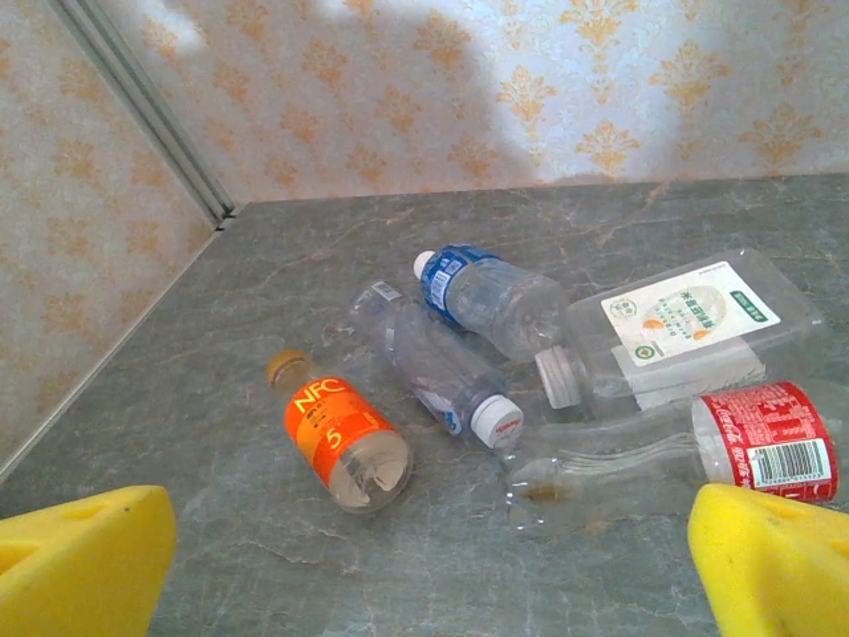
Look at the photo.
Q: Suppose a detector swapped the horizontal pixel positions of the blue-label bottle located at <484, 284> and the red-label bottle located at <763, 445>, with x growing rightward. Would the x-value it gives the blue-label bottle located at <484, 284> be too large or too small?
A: too large
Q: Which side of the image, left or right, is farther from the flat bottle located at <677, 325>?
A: left
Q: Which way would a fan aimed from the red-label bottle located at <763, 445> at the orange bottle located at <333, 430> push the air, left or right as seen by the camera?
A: left
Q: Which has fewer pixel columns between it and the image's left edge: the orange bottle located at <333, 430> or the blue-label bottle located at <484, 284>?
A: the orange bottle
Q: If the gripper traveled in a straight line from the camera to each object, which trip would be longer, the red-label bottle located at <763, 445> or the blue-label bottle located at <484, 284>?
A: the blue-label bottle
